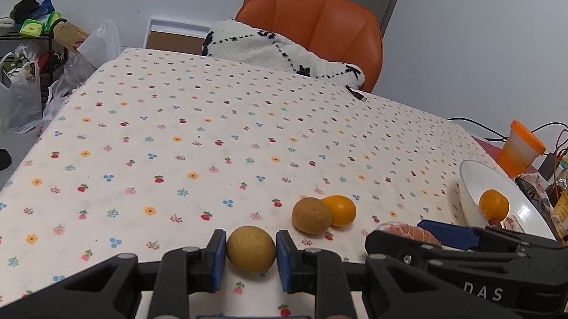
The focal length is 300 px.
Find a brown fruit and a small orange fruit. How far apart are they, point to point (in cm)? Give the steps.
Brown fruit: at (311, 218), depth ≈ 19.3 cm
Small orange fruit: at (342, 209), depth ≈ 20.8 cm
Gap across the image ≈ 2.7 cm
Depth gap = 20.8 - 19.3 = 1.5 cm
Straight-line distance = √(gap across the image² + depth gap²) = √(2.7² + 1.5²) = 3.1 cm
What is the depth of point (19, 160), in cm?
108.4
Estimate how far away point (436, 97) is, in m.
1.192
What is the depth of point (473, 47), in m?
0.950
